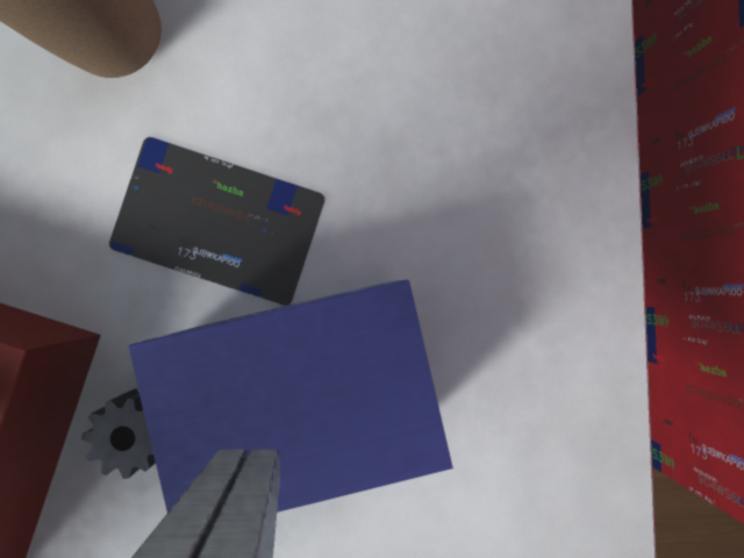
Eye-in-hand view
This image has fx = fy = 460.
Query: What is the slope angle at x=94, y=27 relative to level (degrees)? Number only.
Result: 87
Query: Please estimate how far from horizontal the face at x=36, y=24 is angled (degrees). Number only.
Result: 88
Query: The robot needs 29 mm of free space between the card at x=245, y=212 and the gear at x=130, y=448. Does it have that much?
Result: yep
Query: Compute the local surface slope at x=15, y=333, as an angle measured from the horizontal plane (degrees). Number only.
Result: 90
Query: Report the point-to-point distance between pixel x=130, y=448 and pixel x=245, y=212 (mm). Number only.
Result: 109
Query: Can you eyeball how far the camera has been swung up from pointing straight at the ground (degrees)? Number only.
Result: 2
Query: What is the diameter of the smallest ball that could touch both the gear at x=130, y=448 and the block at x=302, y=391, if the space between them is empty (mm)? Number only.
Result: 13
